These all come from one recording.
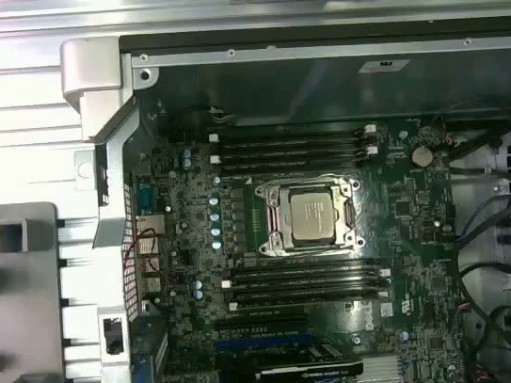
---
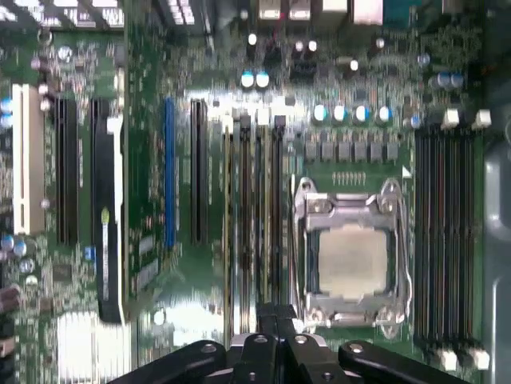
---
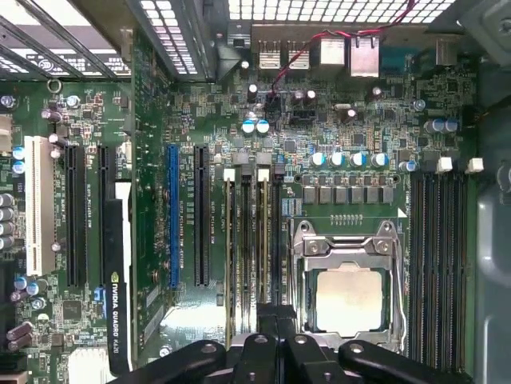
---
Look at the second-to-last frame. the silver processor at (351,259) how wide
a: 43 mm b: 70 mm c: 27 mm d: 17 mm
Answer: a
